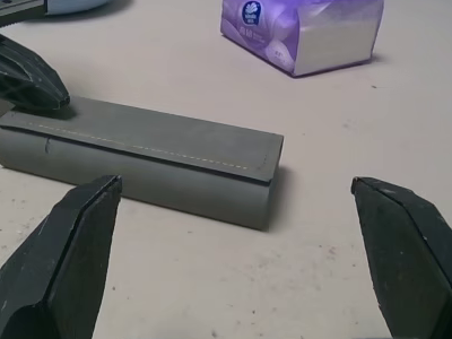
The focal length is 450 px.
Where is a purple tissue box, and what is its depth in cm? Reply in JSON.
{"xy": [307, 27], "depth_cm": 36.4}
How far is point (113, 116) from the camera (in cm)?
25.2
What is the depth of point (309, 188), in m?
0.254
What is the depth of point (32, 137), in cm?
24.2
